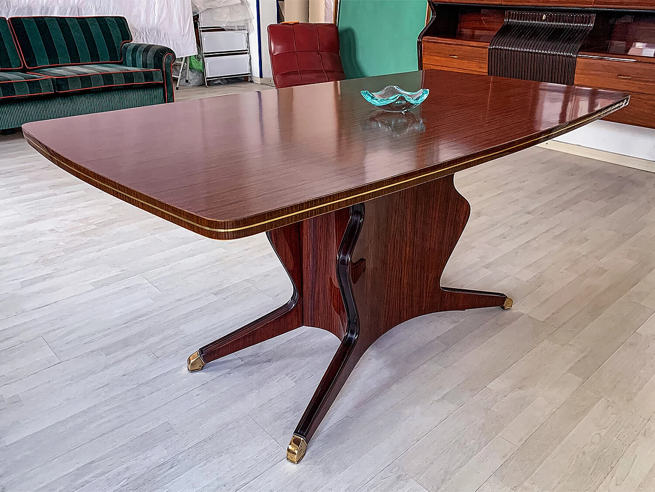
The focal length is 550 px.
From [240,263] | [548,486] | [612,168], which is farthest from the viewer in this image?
[612,168]

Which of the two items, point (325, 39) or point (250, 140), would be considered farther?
point (325, 39)

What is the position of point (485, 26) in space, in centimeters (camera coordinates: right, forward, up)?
(108, 379, 150)

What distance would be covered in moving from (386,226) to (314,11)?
515cm

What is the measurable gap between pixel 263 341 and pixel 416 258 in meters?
0.52

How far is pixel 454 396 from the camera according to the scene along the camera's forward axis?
4.75ft

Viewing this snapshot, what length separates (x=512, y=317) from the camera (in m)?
1.82

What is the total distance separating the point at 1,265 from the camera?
6.88 ft

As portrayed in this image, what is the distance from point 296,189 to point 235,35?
5.60 meters

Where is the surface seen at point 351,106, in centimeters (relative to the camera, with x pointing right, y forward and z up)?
(7, 158, 40)

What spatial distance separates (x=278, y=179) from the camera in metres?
0.94

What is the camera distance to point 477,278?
2.04 meters

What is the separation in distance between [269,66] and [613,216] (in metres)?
4.43

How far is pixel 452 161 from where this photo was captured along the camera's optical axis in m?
1.07

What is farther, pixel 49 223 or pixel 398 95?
pixel 49 223

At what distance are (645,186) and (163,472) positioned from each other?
2.89m

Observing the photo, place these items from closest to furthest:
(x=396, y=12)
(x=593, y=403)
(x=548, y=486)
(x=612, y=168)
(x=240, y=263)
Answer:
1. (x=548, y=486)
2. (x=593, y=403)
3. (x=240, y=263)
4. (x=612, y=168)
5. (x=396, y=12)

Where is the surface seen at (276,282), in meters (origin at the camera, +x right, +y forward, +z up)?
(-0.19, 2.01, -0.13)

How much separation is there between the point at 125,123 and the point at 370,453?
95cm

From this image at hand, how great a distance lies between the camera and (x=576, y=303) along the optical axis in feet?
6.21

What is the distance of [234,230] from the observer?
767 millimetres

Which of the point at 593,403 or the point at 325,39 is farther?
the point at 325,39

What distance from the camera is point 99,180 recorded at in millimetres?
943
